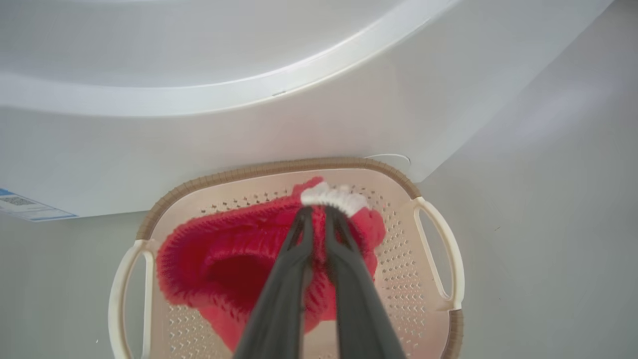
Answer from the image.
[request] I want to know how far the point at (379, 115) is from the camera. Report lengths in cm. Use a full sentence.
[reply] The point at (379, 115) has a depth from the camera of 21.6cm.
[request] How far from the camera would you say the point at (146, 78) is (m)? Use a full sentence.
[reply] The camera sees the point at (146, 78) at a depth of 0.160m.
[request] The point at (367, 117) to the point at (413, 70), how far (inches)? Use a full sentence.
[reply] The point at (367, 117) and the point at (413, 70) are 2.2in apart.
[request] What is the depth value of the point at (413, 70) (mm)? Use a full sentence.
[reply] Measured from the camera, the point at (413, 70) is 169mm away.
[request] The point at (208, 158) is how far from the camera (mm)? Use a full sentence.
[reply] The depth of the point at (208, 158) is 238mm.
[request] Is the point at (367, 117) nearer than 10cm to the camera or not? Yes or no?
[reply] no
